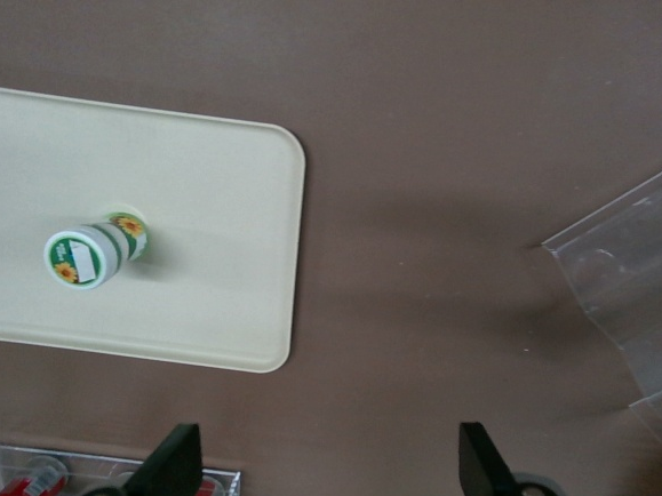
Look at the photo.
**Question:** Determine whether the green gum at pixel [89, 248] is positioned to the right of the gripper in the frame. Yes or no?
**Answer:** no

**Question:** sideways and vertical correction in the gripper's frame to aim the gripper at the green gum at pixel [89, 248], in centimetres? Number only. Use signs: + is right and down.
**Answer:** (-22.1, -4.8)

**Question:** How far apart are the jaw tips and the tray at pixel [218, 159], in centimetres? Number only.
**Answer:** 34.2

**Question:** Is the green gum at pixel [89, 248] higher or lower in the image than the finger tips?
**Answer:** higher

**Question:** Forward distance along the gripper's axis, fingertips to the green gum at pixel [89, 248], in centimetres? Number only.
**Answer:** 22.3

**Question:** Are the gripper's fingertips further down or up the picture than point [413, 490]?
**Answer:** up

